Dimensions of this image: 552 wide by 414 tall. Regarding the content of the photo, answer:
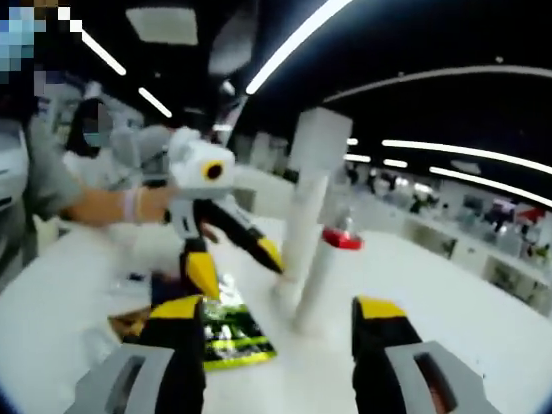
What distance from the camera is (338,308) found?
0.945ft

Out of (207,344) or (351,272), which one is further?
(351,272)

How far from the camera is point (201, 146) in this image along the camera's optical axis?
0.785 ft

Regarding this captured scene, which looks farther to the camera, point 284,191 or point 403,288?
point 284,191

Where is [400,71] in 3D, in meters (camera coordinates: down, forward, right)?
(-2.013, 2.260, 1.821)

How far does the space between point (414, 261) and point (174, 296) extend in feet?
2.240

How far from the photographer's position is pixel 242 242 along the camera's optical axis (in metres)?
0.261

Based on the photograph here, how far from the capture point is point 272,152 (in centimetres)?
517.5

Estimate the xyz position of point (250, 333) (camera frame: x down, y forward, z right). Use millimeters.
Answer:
(139, 203, -29)

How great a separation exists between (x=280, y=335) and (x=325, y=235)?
128mm

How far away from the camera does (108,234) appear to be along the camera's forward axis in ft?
1.051

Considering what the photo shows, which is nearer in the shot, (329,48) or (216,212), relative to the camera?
(216,212)

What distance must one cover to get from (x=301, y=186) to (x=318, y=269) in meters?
0.120

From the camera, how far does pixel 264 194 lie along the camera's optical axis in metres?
2.275

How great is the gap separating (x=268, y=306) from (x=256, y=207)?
1.997 metres

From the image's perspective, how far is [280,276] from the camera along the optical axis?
0.981 ft

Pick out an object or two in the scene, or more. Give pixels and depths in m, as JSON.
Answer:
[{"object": "red-banded bottle", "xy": [325, 268], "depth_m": 0.205}, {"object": "tube", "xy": [308, 198], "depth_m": 0.266}, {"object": "green sachet", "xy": [228, 333], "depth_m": 0.195}]

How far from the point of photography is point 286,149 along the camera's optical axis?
17.035 feet
